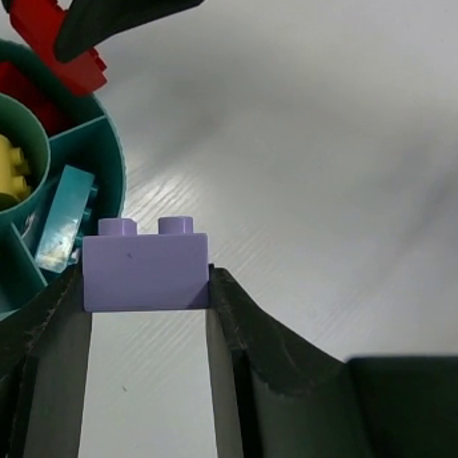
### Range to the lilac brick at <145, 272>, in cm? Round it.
Approximately 13 cm.

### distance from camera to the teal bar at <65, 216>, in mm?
300 mm.

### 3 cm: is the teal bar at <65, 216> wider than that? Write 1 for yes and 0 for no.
0

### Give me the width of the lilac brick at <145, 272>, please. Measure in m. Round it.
Approximately 0.02 m.

